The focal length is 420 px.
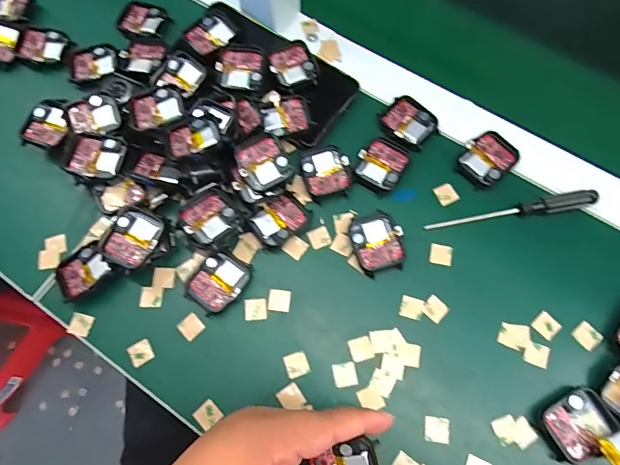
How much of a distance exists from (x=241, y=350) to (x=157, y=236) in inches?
4.07

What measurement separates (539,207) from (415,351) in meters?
0.147

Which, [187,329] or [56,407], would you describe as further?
[56,407]

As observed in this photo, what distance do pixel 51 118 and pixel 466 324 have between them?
37.2cm

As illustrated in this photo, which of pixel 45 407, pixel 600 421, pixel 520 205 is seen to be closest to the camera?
pixel 600 421

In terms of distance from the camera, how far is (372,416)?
0.248 meters

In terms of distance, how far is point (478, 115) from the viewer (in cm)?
36.1

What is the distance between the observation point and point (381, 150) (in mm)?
348

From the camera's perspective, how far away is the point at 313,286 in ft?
1.050

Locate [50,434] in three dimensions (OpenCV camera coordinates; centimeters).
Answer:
(-58.2, 45.3, 93.6)

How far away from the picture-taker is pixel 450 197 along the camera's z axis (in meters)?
0.342

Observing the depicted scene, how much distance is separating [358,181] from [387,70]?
0.116m

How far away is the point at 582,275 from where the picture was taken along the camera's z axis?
0.318 m

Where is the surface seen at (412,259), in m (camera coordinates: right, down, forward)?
(0.078, 0.021, 0.324)

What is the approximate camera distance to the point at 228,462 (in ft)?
0.693

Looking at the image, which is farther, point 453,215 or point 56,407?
point 56,407

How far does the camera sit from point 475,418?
28.9 cm

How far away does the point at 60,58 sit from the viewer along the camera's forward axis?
1.266ft

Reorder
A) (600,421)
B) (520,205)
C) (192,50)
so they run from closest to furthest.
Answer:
1. (600,421)
2. (520,205)
3. (192,50)

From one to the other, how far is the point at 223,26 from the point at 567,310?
36.1 cm

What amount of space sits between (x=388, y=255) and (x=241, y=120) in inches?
6.23

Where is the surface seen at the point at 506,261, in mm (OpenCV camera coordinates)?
(150, 23, 326)

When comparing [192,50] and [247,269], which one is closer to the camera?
[247,269]
